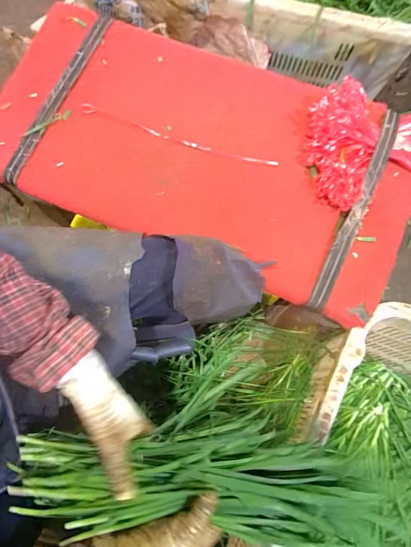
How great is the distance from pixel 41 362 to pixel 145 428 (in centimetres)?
13.6

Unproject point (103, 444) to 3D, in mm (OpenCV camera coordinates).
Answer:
(-107, 181, 313)

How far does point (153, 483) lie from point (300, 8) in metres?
0.868

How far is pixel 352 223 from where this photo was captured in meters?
0.540

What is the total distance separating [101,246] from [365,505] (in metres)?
0.743

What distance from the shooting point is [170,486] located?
324 mm

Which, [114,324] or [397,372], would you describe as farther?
[397,372]

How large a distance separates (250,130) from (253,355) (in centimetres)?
39.8

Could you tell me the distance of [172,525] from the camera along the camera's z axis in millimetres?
309

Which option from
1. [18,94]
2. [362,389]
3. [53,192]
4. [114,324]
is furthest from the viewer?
[362,389]

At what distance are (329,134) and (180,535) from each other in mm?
576

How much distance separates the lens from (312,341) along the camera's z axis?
25.82 inches

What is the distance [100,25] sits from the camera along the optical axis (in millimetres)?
645

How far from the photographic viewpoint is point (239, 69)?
24.94 inches

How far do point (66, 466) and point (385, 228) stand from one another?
22.10 inches

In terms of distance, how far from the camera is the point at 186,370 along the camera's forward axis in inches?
23.33

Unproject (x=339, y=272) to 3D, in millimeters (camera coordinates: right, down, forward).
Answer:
(197, 6, 521)

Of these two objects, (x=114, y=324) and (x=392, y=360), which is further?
(x=392, y=360)

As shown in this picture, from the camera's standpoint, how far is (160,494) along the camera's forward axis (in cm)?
32.0

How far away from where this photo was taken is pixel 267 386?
0.604 m

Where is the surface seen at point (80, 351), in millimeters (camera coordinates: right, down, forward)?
(-129, 83, 319)

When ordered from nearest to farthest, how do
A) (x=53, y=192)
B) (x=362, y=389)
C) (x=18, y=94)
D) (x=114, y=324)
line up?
1. (x=114, y=324)
2. (x=53, y=192)
3. (x=18, y=94)
4. (x=362, y=389)

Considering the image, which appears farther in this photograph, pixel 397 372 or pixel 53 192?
pixel 397 372
